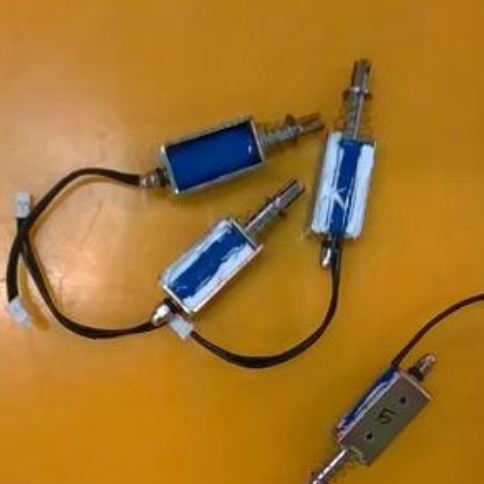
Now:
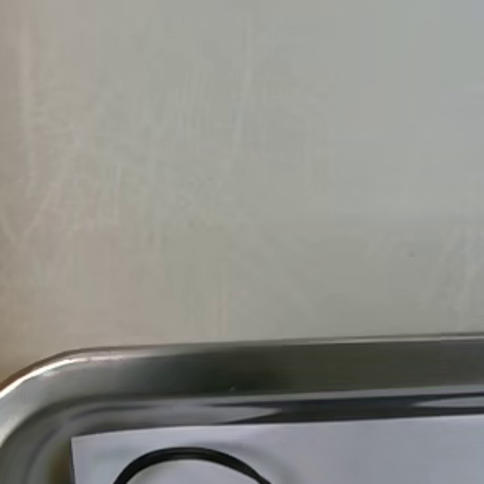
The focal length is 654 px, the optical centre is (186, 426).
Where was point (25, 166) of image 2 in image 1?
out of view
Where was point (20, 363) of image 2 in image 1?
out of view
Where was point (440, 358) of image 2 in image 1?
out of view
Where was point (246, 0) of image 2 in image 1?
out of view
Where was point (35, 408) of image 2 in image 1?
out of view
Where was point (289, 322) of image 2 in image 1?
out of view
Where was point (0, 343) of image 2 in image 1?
out of view
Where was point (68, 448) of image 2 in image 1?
out of view
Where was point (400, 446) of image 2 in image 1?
out of view
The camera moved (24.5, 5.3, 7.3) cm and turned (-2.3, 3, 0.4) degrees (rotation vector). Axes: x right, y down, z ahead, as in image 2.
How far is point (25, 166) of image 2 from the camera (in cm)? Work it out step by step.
Same point in image 1: out of view, so can't triangulate
Depth by eye ≈ 16.0 cm
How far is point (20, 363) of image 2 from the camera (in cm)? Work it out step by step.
Same point in image 1: out of view, so can't triangulate
Depth by eye ≈ 17.0 cm
